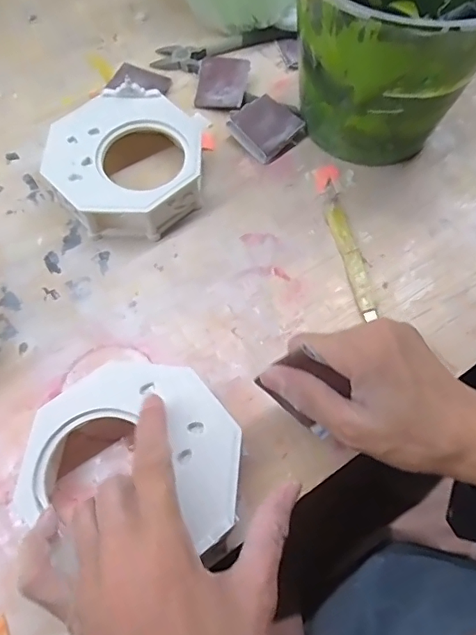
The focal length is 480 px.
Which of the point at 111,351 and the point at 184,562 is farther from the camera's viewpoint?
the point at 111,351

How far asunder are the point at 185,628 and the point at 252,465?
0.375 feet

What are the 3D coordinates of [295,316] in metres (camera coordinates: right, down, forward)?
(0.041, -0.001, 0.340)

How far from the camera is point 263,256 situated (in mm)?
359

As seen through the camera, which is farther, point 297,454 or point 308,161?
point 308,161

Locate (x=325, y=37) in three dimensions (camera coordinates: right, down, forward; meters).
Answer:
(0.057, -0.181, 0.310)

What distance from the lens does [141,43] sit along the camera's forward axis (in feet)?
1.502

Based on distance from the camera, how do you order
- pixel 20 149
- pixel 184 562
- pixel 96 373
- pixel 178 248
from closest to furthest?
pixel 184 562, pixel 96 373, pixel 178 248, pixel 20 149

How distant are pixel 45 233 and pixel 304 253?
199 mm

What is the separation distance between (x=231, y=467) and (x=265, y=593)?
0.065 m

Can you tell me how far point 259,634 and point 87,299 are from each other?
234 millimetres

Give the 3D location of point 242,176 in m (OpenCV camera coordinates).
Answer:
(0.003, -0.115, 0.391)

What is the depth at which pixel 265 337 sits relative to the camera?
333 millimetres

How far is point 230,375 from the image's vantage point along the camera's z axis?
322 millimetres

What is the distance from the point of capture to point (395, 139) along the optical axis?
37.0 cm

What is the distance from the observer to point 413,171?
40.1cm

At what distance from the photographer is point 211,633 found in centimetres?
19.7

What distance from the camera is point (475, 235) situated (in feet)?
1.214

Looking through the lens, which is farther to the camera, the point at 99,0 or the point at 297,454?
the point at 99,0

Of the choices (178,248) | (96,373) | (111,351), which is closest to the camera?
(96,373)

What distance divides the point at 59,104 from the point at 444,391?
395mm

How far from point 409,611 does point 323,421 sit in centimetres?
21.9

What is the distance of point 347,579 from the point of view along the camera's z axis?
418mm
